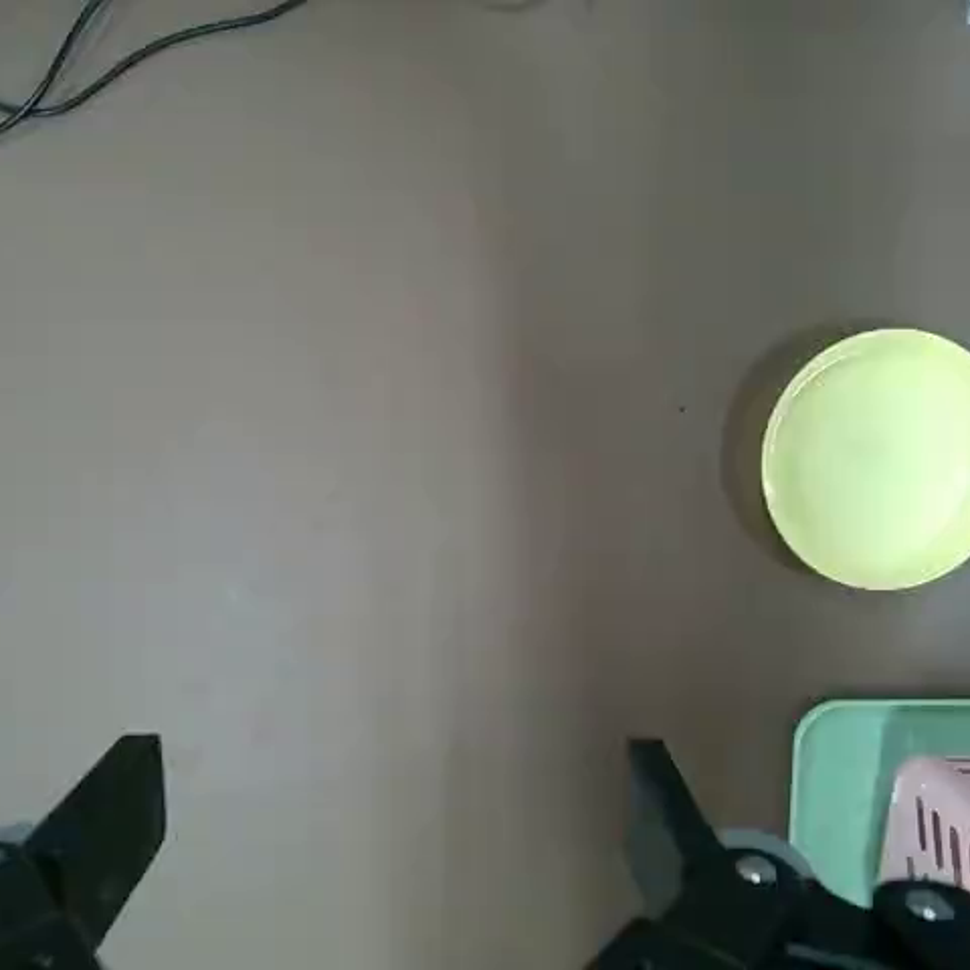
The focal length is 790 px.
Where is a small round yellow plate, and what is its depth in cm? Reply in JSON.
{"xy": [892, 453], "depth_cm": 56.8}
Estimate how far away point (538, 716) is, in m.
0.581
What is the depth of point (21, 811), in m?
0.577
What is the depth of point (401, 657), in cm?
57.4
